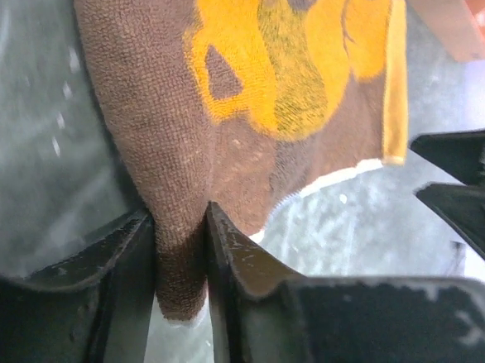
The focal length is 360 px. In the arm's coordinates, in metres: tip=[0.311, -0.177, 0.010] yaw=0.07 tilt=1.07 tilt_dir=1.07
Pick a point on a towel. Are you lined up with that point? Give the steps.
Towel: at (245, 56)
Where the gripper would land if lowered straight down: (164, 205)
Offset right in the picture ≈ 0.031 m
Offset up in the picture ≈ 0.067 m
Picture right, in the arm's axes = (cos(yaw), sin(yaw)) = (cos(0.07), sin(0.07)) = (0.998, 0.070)
Picture up, in the arm's axes = (-sin(yaw), cos(yaw)) = (-0.070, 0.998)
Move = offset right · picture right + offset up · picture up = 0.031 · (0.998, 0.070) + 0.067 · (-0.070, 0.998) = (0.026, 0.069) m
Target = tip + move = (0.311, -0.177) + (0.026, 0.069) = (0.337, -0.108) m
Distance to move = √(0.026² + 0.069²) = 0.074 m
Lined up (within 0.02 m)? 0.074 ≥ 0.02, so no
